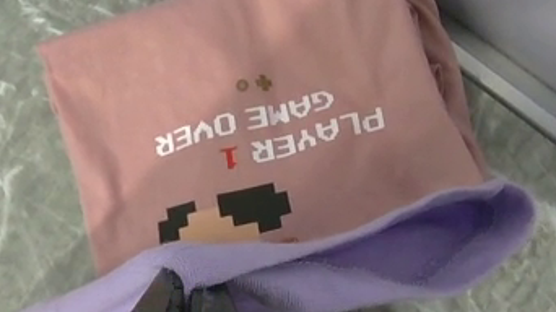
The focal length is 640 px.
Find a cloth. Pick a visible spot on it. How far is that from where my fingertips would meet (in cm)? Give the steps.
Where the fingertips would meet: pixel (190, 281), depth: about 14.9 cm
Cloth: pixel (293, 82), depth: about 38.0 cm
Ahead = object depth - fingertip depth = 38.0 - 14.9 = 23.1 cm
Right of the fingertips: about 5.3 cm
Down from the fingertips: about -8.9 cm
Straight-line distance = sqrt(ahead^2 + right^2 + down^2) = sqrt(23.1^2 + 5.3^2 + (-8.9)^2) = 25.3 cm
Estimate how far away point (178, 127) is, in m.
0.395
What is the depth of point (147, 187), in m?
0.399
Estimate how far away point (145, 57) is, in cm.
39.9
